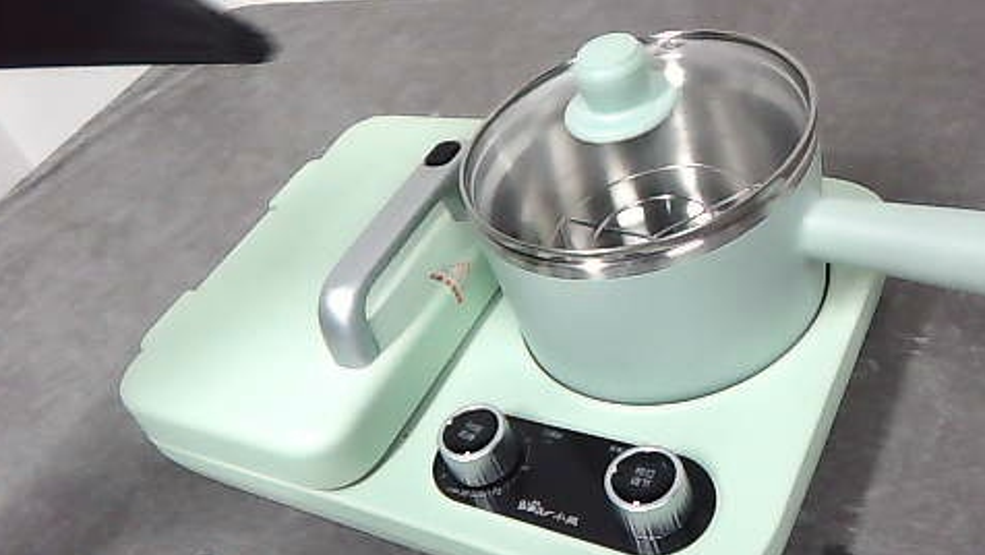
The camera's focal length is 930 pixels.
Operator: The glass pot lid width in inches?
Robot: about 3.9 inches
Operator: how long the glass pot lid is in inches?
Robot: about 6.1 inches
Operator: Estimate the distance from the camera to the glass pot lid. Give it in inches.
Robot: about 15.7 inches
